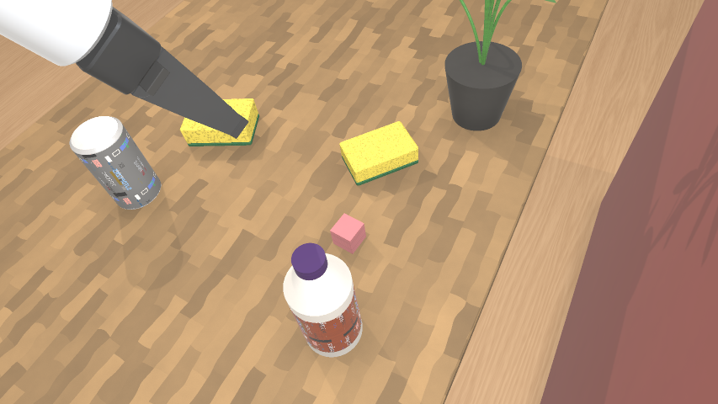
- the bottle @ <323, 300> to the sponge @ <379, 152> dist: 27.4 centimeters
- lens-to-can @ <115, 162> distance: 59.6 centimeters
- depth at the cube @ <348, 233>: 57.5 centimeters
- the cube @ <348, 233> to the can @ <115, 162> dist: 30.5 centimeters
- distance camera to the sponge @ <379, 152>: 64.6 centimeters
